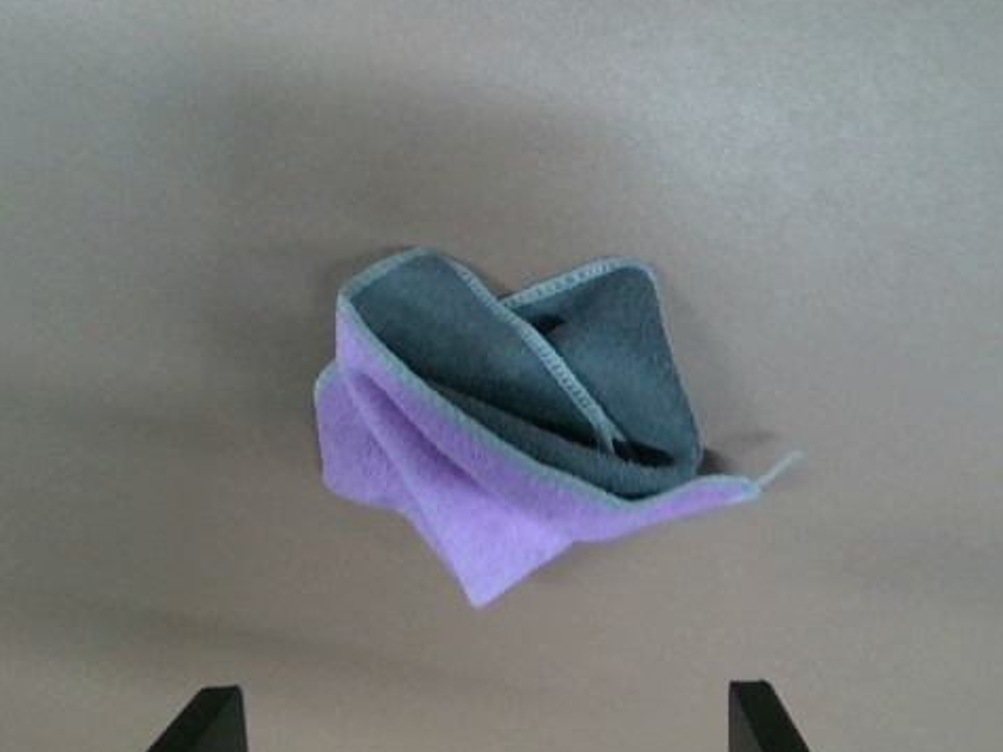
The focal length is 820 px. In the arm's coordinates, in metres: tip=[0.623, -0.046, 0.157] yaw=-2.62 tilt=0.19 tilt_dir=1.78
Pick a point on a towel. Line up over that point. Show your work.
Towel: pixel (526, 427)
Spot straight below the gripper: (523, 499)
Offset right in the picture ≈ 0.000 m
Offset up in the picture ≈ 0.018 m
Picture right, in the arm's axes = (cos(yaw), sin(yaw)) = (cos(-2.62), sin(-2.62)) = (-0.867, -0.498)
Picture up, in the arm's axes = (-sin(yaw), cos(yaw)) = (0.498, -0.867)
Move = offset right × picture right + offset up × picture up = 0.000 × (-0.867, -0.498) + 0.018 × (0.498, -0.867) = (0.009, -0.016) m
Target = tip + move = (0.623, -0.046) + (0.009, -0.016) = (0.632, -0.062) m
Distance to move = √(0.009² + (-0.016)²) = 0.018 m
Lined up before the move (within 0.02 m)? 0.018 < 0.02, so yes
